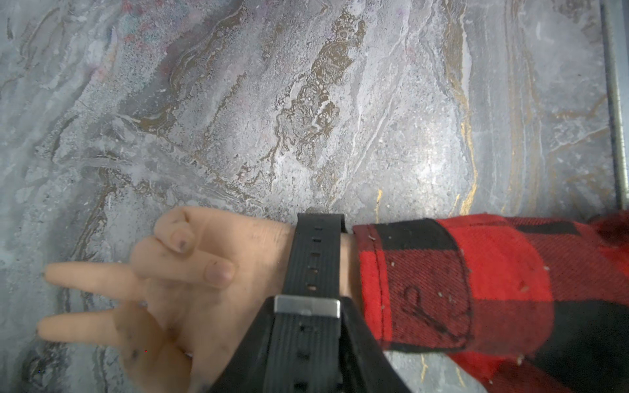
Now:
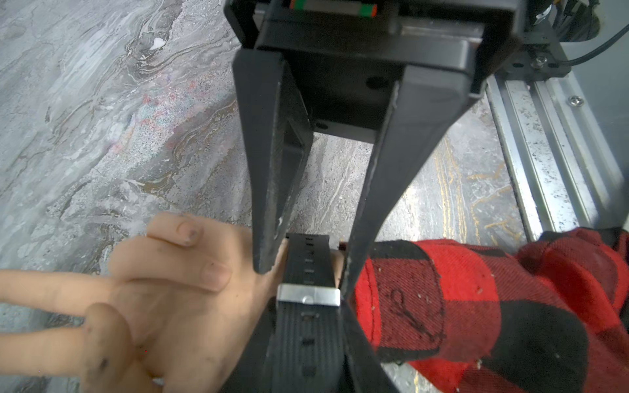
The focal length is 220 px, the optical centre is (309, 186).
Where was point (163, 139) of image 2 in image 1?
[155, 62]
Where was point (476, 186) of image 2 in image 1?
[561, 128]
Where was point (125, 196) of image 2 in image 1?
[120, 135]
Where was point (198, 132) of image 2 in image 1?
[197, 52]
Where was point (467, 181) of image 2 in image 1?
[550, 121]
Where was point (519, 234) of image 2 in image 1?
[608, 191]
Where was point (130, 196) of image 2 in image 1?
[126, 135]
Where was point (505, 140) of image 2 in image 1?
[615, 64]
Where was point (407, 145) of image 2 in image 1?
moved
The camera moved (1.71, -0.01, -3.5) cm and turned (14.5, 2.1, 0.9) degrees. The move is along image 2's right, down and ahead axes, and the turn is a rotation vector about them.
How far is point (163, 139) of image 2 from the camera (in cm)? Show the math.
In image 1: (155, 62)
Lens distortion: small, but non-square pixels can throw off triangulation
Depth: about 22.7 cm
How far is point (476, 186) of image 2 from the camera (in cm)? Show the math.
In image 1: (561, 128)
Lens distortion: small
Corrected for the turn = (561, 128) rotated by (-14.5, -2.1, -0.9) degrees = (535, 183)
Disparity in x = 535 - 476 = 59 px
Pixels from centre = 535 - 309 = 226 px
Depth = (focal length * move right - pixels from centre * move ahead) / disparity = (220 * 1.71 - 226 * (-3.5)) / 59 = (376.2 - (-791)) / 59 = 1167.2 / 59 = 19.8 cm
